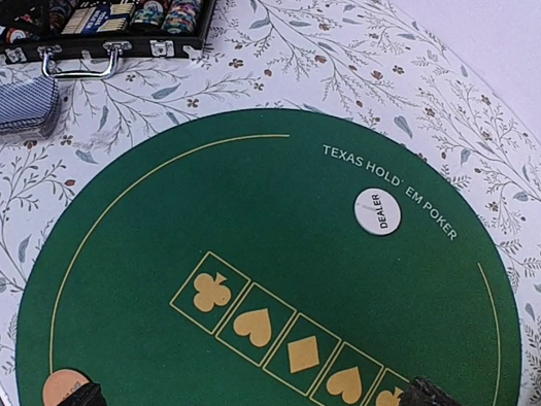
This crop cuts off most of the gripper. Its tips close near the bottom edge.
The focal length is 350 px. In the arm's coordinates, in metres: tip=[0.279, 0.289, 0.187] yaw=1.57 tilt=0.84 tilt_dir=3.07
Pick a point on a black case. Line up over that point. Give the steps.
Black case: pixel (148, 44)
Where the gripper would land: (237, 380)
Gap right in the picture: about -0.101 m
Gap up in the picture: about 0.342 m
Picture right, in the arm's axes = (cos(yaw), sin(yaw)) = (cos(1.57), sin(1.57)) = (0.001, 1.000)
Picture up, in the arm's axes = (-sin(yaw), cos(yaw)) = (-1.000, 0.001)
Move = gap right * picture right + gap up * picture up = -0.101 * (0.001, 1.000) + 0.342 * (-1.000, 0.001) = (-0.342, -0.101) m
Target = tip + move = (0.279, 0.289) + (-0.342, -0.101) = (-0.063, 0.188) m
Distance to move = sqrt((-0.342)^2 + (-0.101)^2) = 0.357 m
Already lined up (within 0.02 m)? 0.357 >= 0.02, so no
